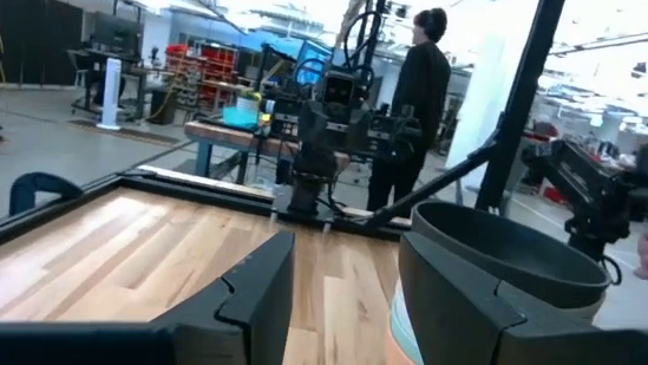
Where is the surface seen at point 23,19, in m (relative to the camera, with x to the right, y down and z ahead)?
(-3.631, -1.965, 4.518)

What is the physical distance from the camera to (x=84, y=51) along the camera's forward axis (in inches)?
199.80

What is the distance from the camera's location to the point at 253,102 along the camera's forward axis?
2355 millimetres

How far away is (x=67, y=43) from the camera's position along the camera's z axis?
16.538 feet

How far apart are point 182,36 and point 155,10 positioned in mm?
476

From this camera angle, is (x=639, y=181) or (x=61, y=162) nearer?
(x=639, y=181)

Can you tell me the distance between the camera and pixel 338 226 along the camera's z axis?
30.15 inches

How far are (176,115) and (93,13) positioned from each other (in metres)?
1.662

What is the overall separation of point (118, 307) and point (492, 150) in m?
0.674

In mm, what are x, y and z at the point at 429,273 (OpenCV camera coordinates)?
(23, 20, 85)

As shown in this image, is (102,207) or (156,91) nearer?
(102,207)

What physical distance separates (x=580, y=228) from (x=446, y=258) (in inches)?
34.36

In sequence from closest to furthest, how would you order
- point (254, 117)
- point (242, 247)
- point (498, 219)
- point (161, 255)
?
point (498, 219), point (161, 255), point (242, 247), point (254, 117)

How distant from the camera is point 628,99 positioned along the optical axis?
14.270 ft

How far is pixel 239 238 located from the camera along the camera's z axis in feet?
2.085

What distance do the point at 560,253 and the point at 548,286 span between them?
0.111m

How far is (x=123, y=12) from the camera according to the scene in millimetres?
5216

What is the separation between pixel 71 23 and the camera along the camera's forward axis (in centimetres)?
501.9

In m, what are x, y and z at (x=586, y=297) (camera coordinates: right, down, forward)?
(0.172, 0.075, 0.250)

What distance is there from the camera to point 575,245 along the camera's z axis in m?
0.807

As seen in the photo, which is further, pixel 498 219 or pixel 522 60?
pixel 522 60

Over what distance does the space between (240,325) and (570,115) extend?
5.417m

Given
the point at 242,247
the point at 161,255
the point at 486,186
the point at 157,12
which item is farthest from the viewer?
the point at 157,12
